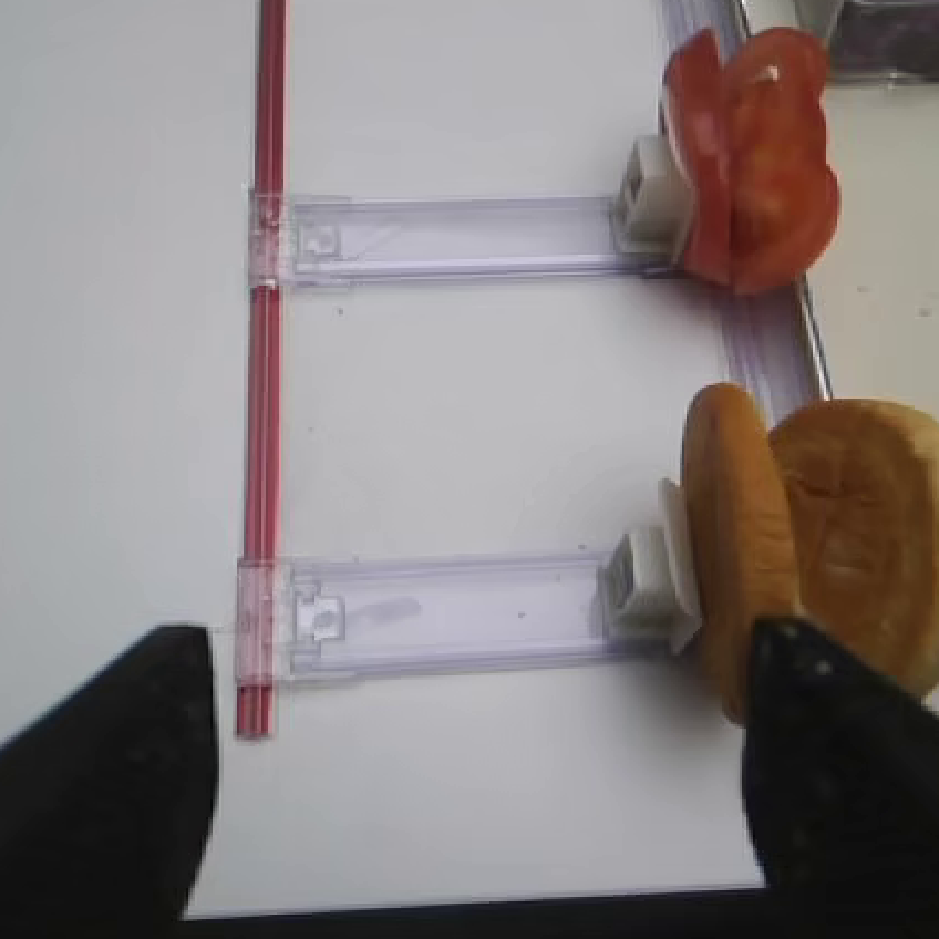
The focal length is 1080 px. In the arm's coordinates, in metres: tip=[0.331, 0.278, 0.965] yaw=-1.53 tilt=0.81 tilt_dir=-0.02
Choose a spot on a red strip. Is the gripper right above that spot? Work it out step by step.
Red strip: pixel (262, 366)
Spot straight below the gripper: (429, 858)
Offset right in the image ≈ -0.059 m
Offset up in the image ≈ 0.158 m
Image right, in the arm's axes = (cos(yaw), sin(yaw)) = (cos(-1.53), sin(-1.53)) = (0.041, -0.999)
Image up, in the arm's axes = (-sin(yaw), cos(yaw)) = (0.999, 0.041)
Move = offset right × image right + offset up × image up = -0.059 × (0.041, -0.999) + 0.158 × (0.999, 0.041) = (0.155, 0.065) m
Goal = tip + move = (0.331, 0.278) + (0.155, 0.065) = (0.486, 0.343) m
Length of the move = √(0.155² + 0.065²) = 0.168 m
Lined up (within 0.02 m)? 0.168 ≥ 0.02, so no
